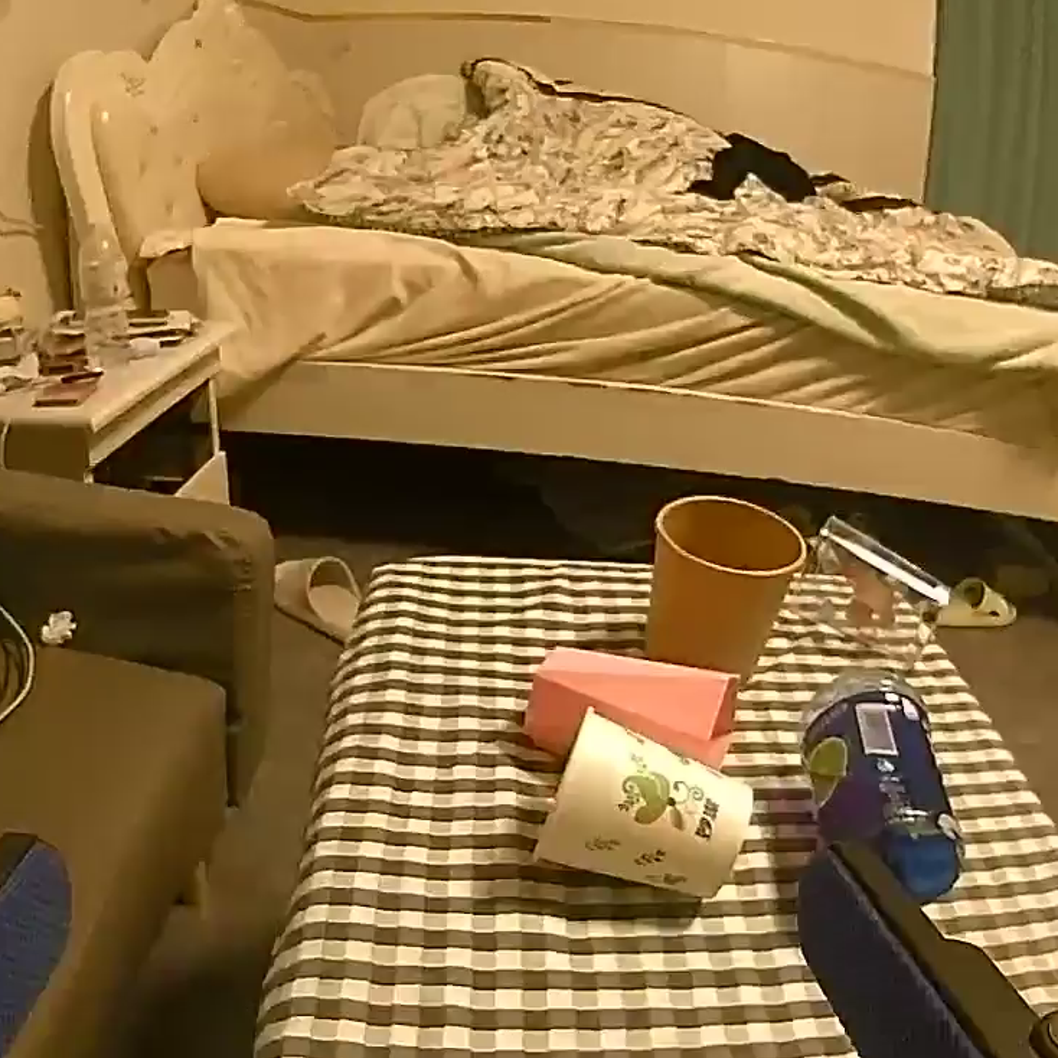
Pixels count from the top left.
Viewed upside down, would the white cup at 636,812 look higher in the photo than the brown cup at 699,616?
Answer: Yes
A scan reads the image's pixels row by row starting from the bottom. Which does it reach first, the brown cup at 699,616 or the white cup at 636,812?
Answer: The white cup
